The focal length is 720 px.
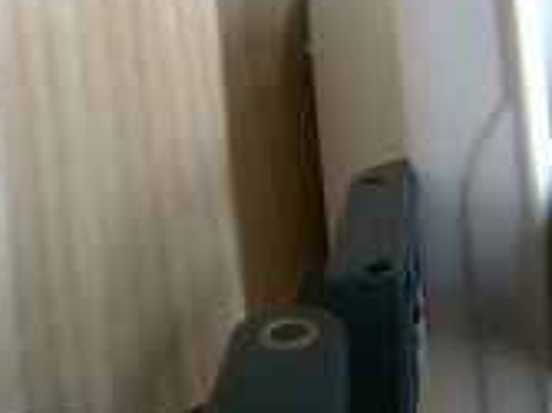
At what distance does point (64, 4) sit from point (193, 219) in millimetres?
40

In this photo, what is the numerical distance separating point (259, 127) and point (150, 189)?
3.2 centimetres

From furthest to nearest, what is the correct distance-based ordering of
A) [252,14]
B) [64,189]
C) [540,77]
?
[252,14]
[64,189]
[540,77]

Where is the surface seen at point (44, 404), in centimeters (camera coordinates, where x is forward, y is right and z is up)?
(10.3, -3.0, -2.6)

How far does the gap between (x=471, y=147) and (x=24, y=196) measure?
0.195ft

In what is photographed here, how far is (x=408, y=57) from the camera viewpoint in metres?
0.097

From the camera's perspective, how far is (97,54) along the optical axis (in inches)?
4.49

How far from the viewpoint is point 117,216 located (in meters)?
0.115

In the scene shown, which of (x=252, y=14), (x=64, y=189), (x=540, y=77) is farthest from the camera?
(x=252, y=14)

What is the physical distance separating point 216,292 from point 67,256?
0.103 feet

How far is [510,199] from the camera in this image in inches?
3.49

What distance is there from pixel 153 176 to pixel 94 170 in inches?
0.45

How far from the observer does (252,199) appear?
0.142 metres

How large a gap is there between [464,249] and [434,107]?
0.064 ft

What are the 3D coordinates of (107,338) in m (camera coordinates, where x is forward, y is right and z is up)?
(0.113, -0.024, -0.019)

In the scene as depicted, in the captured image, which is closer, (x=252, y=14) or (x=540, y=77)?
(x=540, y=77)

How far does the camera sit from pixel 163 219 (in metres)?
0.123

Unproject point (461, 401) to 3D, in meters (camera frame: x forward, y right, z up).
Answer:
(0.095, 0.025, -0.027)

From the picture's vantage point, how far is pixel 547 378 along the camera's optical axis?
0.285 feet

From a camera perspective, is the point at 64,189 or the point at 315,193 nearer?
the point at 64,189

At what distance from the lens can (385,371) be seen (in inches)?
2.97

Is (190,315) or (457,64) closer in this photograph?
(457,64)

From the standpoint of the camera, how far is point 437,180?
0.095m
